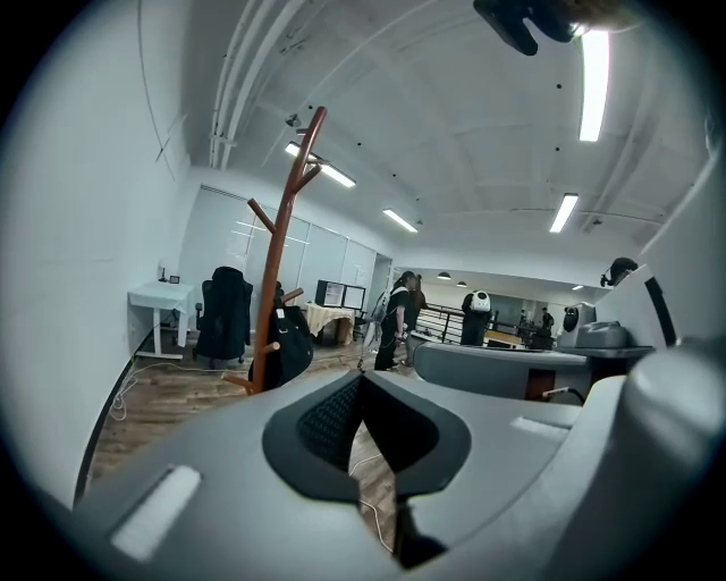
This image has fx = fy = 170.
### How far away from the viewer does the spot at [290, 259] sit? In metres, please. Answer in a sentence.
In this image, the depth of the spot at [290, 259] is roughly 3.07 m.

### How far away from the viewer does the black bag near [289, 346] sit? In metres, please. Answer in a sentence.
In this image, the depth of the black bag near [289, 346] is roughly 0.35 m.

### How far away from the viewer does the coat stand near [275, 274] sit? In metres, please. Answer in a sentence.
In this image, the depth of the coat stand near [275, 274] is roughly 0.34 m.

### How far away from the viewer does the black office chair near [225, 312] sit? In metres, please. Answer in a sentence.
In this image, the depth of the black office chair near [225, 312] is roughly 1.44 m.

### How far away from the viewer does the spot at [243, 194] sit? In metres, please. Answer in a sentence.
In this image, the depth of the spot at [243, 194] is roughly 2.25 m.

### How far away from the viewer does the spot at [441, 272] sit? In metres, please. Answer in a sentence.
In this image, the depth of the spot at [441, 272] is roughly 4.49 m.

### how far away is the spot at [309, 251] from the camera in this shot
In metres, please. Answer in a sentence.
The distance from the camera to the spot at [309, 251] is 3.31 m.

